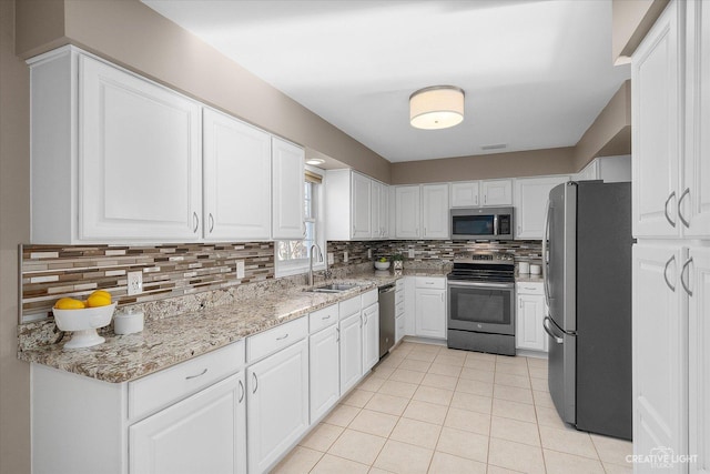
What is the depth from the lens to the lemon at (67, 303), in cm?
143.2
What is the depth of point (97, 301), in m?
1.49
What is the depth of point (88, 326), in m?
1.44
